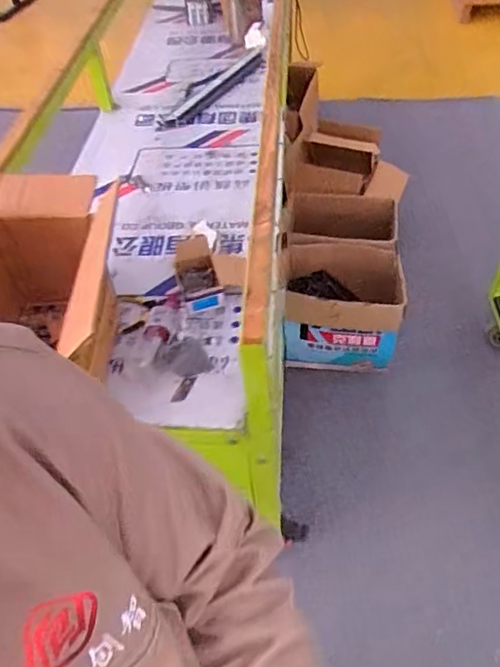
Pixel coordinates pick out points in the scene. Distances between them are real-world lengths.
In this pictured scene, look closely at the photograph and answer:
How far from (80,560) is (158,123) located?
1570mm

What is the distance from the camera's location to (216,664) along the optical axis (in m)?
0.336

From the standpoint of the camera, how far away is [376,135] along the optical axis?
1999 mm

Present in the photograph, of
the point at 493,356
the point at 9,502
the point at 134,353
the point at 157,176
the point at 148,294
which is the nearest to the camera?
the point at 9,502

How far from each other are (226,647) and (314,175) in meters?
1.755

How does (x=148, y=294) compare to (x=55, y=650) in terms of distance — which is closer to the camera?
(x=55, y=650)

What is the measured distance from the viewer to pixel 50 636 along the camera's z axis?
22.8 centimetres

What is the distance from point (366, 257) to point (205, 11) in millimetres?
1048

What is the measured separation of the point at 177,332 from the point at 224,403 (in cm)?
19.4

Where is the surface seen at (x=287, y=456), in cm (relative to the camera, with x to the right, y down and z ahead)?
(11.1, 36.7, 165.4)

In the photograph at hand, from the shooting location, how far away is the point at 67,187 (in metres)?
1.028

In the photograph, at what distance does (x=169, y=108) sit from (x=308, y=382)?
94.4 cm

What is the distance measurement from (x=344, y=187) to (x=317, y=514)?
3.630 ft

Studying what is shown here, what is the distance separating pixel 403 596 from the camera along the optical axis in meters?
1.414

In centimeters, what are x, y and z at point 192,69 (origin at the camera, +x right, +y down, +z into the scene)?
(-20.4, -94.7, 198.0)

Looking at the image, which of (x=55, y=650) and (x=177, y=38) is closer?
(x=55, y=650)

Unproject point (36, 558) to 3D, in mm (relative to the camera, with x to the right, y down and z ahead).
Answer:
(-84, 88, 220)

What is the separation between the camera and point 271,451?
1.036 m

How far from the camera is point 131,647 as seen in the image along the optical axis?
0.260 meters

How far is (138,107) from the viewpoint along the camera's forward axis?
65.12 inches

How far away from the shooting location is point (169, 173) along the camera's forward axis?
1.509 meters

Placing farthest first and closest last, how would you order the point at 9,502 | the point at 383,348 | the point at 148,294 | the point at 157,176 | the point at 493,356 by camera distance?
1. the point at 493,356
2. the point at 383,348
3. the point at 157,176
4. the point at 148,294
5. the point at 9,502

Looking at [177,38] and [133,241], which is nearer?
[133,241]
